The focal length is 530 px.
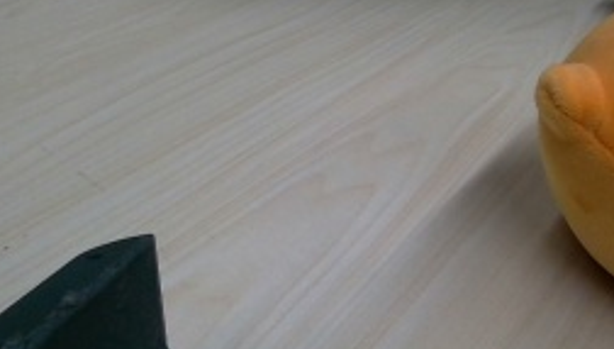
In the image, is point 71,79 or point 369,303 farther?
point 71,79

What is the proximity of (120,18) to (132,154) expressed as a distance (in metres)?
0.13

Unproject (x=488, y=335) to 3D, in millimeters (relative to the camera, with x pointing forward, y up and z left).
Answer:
(175, -56, -63)

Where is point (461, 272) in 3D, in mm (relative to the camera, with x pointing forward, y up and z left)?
(195, -37, -59)

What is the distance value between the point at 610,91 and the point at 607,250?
0.05 metres

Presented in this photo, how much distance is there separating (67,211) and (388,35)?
0.21 metres

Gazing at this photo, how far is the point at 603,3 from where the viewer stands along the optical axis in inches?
14.77

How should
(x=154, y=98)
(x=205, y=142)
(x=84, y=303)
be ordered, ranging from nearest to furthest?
1. (x=84, y=303)
2. (x=205, y=142)
3. (x=154, y=98)

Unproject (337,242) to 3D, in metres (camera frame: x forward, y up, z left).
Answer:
(0.207, -0.027, -0.012)

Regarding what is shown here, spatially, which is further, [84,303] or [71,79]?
[71,79]

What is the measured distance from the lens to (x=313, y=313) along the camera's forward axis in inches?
7.19

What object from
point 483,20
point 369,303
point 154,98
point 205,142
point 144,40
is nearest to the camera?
point 369,303

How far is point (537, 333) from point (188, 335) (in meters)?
0.12

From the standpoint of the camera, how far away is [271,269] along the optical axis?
0.646 feet

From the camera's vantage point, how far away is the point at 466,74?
0.30m

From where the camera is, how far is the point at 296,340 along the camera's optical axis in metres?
0.17

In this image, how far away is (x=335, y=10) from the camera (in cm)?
35.4

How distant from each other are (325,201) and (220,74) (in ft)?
0.36

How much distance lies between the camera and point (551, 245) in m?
0.20

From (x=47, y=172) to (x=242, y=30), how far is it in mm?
147

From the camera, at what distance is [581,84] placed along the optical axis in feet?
0.48

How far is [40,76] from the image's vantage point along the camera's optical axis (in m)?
0.29

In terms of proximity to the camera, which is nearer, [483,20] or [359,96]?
[359,96]
